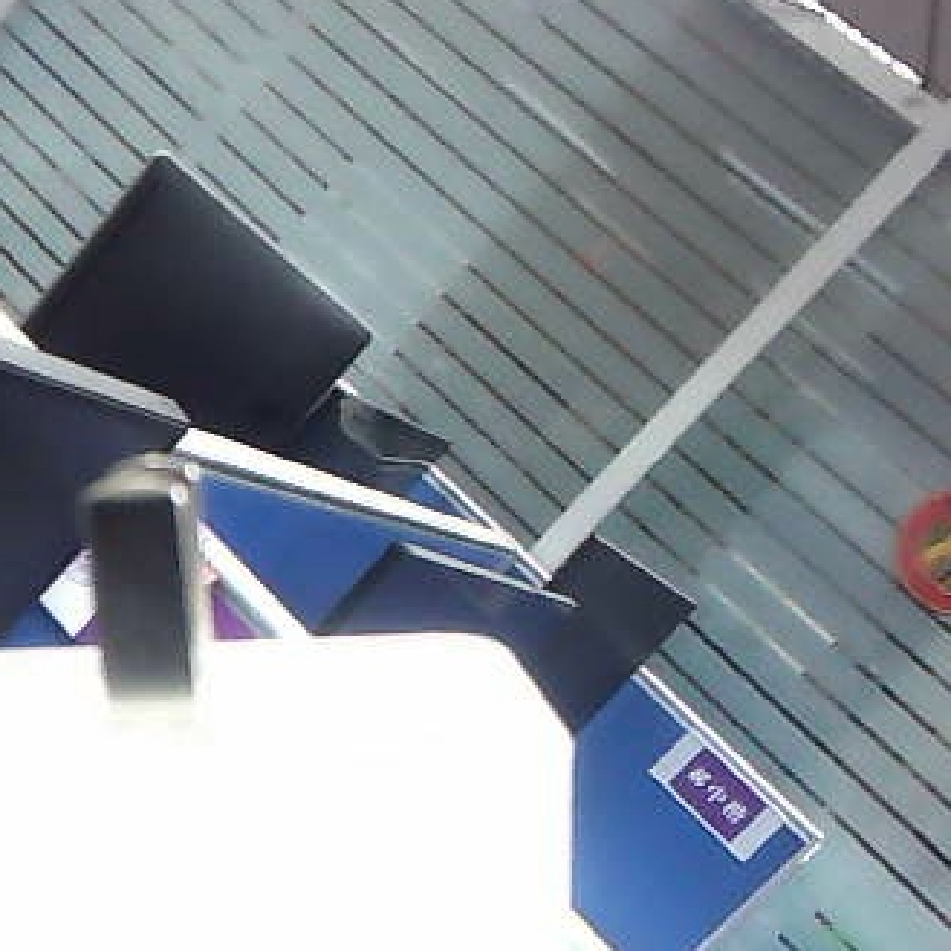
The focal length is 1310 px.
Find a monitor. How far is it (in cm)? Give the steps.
Location: (174, 302)
Edge pixels: (90, 241), (310, 411)
Size in the image = √((310 − 90)² + (411 − 241)²) = 278 px
Actual size ≈ 27.8 cm
Distance = focal length × actual size ÷ size in the image = 1310 × 27.8 ÷ 278 = 131.0 cm
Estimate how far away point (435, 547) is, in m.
1.448
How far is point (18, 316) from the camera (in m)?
2.061
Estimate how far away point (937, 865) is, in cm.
155.1
